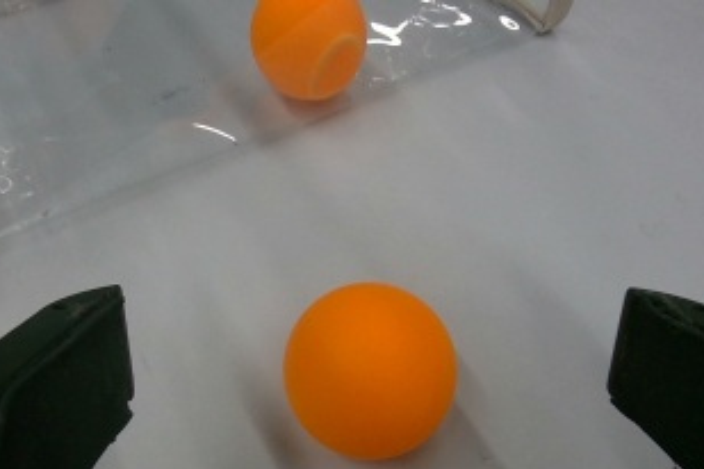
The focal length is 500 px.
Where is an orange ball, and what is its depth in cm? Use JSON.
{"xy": [370, 369], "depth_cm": 10.0}
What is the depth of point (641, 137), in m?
0.183
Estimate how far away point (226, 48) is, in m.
0.202
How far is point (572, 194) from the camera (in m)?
0.168
